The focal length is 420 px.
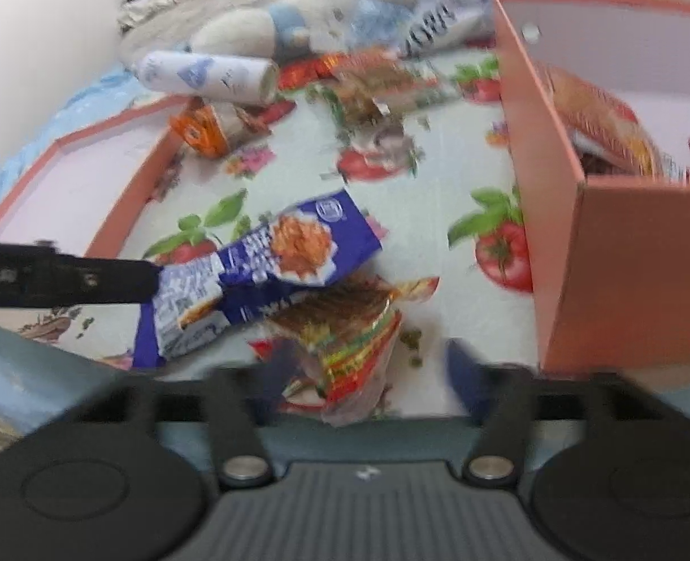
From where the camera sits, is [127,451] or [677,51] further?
[677,51]

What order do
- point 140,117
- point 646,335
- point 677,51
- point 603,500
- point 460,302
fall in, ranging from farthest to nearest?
1. point 140,117
2. point 677,51
3. point 460,302
4. point 646,335
5. point 603,500

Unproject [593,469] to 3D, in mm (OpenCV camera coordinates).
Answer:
(37, 30, 51)

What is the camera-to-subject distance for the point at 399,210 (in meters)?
0.303

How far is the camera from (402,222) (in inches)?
11.51

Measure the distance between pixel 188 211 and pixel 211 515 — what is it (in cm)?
35.9

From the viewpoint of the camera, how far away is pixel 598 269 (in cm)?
12.6

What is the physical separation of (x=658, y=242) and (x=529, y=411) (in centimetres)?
8.5

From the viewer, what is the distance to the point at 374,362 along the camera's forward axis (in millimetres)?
195

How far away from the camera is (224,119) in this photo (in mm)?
404

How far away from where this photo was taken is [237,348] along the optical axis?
250 mm

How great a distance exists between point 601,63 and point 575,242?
1.157 ft

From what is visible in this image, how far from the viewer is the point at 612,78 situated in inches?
13.34

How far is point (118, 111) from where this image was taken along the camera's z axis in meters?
0.668

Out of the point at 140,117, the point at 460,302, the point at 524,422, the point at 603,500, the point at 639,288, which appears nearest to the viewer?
the point at 603,500

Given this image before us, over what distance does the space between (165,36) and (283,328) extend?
96.6 centimetres

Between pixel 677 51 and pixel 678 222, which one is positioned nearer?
pixel 678 222

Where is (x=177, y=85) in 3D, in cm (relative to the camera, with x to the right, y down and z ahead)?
(-22.2, -24.7, 47.3)

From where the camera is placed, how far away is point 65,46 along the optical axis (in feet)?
4.073

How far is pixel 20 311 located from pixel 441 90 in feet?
1.632

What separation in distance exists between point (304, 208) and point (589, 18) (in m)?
0.338

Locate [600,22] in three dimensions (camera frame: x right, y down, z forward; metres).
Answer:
(0.253, -0.252, 0.300)

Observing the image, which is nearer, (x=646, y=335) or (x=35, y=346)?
(x=646, y=335)
